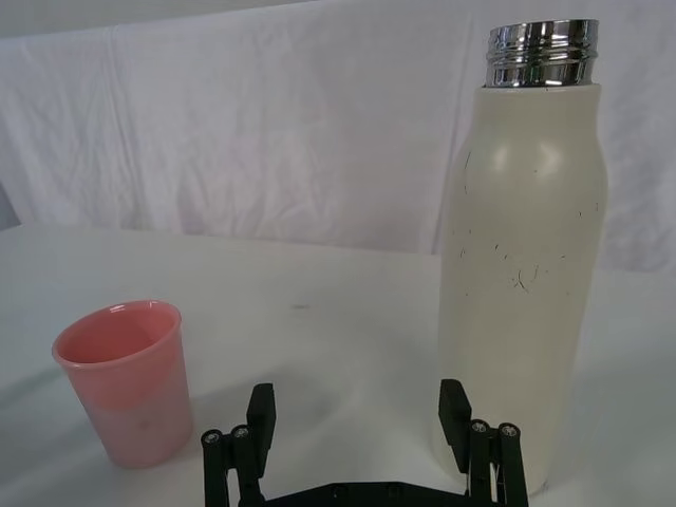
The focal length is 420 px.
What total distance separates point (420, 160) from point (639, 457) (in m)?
0.397

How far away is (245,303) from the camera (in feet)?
1.420

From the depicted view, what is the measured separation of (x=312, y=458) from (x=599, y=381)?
21.3 centimetres

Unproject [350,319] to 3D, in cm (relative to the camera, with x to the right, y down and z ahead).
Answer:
(0.8, 5.6, 39.3)

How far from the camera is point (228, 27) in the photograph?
0.563 m

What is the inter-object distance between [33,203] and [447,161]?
31.21 inches

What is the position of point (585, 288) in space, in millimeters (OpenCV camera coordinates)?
(100, 12, 170)

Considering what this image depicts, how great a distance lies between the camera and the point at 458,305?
0.196 metres

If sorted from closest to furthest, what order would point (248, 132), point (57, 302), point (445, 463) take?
point (445, 463), point (57, 302), point (248, 132)

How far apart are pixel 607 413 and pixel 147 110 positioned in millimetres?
702

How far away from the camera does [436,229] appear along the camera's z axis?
22.53 inches

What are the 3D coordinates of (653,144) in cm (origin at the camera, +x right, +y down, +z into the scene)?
(34.5, -12.9, 45.7)

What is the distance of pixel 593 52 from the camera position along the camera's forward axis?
14.7cm

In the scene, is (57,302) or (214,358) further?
(57,302)

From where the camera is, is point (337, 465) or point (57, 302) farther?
point (57, 302)

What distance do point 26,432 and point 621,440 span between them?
0.386m

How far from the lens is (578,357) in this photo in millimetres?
327

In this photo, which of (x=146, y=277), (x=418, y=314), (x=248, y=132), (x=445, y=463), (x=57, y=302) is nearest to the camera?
(x=445, y=463)

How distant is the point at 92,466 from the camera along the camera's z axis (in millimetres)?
253

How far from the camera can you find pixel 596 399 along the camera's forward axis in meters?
0.283

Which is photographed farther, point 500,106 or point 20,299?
point 20,299

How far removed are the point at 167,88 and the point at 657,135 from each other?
2.126 ft

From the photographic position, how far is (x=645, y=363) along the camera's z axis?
313 millimetres
